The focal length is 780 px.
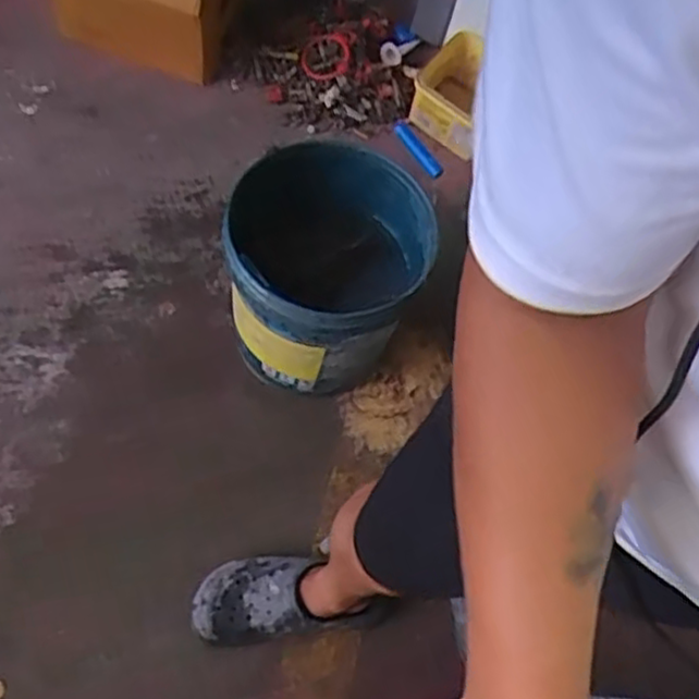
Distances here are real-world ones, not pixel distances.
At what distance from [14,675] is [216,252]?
0.810 metres

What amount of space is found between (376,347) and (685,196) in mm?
983

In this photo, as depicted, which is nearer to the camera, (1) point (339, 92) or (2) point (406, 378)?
(2) point (406, 378)

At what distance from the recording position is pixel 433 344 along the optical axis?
1.444 meters

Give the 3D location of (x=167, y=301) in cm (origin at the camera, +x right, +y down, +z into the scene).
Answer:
(-34.1, -9.1, 146.2)

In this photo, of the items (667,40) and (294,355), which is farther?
(294,355)

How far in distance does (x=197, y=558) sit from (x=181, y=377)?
0.315 metres

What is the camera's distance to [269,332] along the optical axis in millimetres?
1205

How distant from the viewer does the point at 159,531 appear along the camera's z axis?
126.0 centimetres

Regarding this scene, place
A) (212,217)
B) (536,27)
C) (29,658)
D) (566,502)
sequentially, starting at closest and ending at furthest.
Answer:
(536,27) < (566,502) < (29,658) < (212,217)

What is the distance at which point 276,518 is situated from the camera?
1.287 m

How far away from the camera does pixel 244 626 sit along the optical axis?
1.116 m

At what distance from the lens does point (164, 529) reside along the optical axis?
4.142 ft

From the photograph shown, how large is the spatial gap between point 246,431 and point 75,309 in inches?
15.67

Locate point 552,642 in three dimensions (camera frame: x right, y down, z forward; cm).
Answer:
(9.5, 13.7, 36.2)

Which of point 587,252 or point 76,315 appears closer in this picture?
point 587,252

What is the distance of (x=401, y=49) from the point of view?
72.89 inches

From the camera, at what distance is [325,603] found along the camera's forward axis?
1.116 meters

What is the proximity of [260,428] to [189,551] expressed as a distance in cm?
23.3

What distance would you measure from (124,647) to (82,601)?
9.6cm

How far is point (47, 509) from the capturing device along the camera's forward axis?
1240 mm

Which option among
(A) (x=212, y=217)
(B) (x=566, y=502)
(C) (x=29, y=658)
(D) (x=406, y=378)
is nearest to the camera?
(B) (x=566, y=502)

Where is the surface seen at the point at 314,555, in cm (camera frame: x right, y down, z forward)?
(-5.6, 32.5, 122.2)
